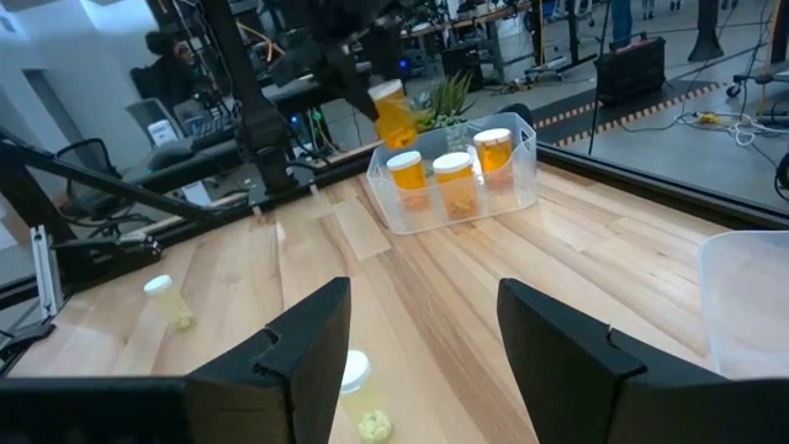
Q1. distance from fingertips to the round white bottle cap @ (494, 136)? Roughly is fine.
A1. 43 cm

